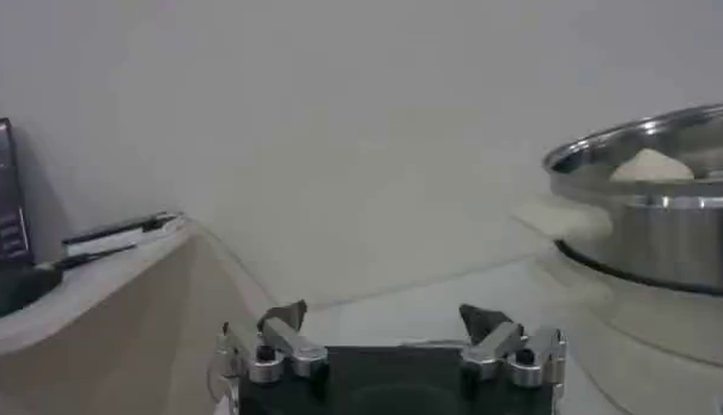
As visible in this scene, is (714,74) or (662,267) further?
(714,74)

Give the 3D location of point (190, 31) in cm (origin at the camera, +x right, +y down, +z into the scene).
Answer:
(-26.6, -27.5, 61.8)

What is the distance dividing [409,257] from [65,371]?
2.370 ft

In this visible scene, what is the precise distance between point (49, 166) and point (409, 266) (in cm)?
65.2

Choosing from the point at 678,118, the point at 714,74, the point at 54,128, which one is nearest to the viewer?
the point at 678,118

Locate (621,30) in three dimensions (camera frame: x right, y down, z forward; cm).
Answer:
(38.8, -26.3, 58.2)

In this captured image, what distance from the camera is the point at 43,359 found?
2.552 ft

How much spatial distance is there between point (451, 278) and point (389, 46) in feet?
1.30

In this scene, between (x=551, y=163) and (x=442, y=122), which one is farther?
(x=442, y=122)

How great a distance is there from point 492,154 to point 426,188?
0.12 meters

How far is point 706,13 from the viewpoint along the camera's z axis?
0.57 m

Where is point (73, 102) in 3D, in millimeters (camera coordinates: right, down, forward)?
(-477, -175, 657)

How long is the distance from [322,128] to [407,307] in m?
0.32

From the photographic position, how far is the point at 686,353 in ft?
0.89

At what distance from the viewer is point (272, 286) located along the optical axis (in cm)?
72.2

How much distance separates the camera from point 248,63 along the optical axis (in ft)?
2.05

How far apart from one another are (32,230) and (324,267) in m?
0.54

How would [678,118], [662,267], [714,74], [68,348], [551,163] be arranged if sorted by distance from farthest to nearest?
[68,348] > [714,74] > [678,118] > [551,163] > [662,267]

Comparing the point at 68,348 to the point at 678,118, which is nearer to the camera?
the point at 678,118

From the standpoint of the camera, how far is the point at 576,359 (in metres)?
0.41

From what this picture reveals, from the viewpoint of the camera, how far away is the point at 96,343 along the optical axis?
0.76m

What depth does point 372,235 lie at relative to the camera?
68.5cm

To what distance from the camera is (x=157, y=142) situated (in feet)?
2.19
